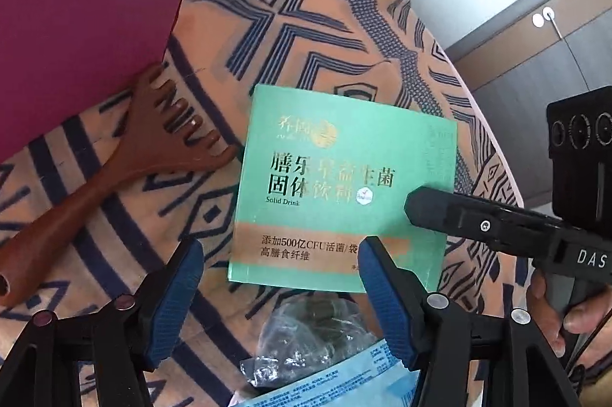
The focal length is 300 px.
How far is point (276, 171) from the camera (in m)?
0.140
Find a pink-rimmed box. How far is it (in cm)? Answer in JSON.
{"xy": [47, 26], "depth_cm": 6.8}
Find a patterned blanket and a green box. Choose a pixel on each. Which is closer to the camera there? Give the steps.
Patterned blanket: pixel (287, 3), depth ≈ 23.0 cm
Green box: pixel (331, 167), depth ≈ 14.2 cm
Comparison: 14.2 < 23.0
Answer: green box
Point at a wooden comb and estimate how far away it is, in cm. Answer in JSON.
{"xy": [147, 148], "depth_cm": 13.6}
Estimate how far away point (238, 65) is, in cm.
18.7
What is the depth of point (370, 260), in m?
0.105
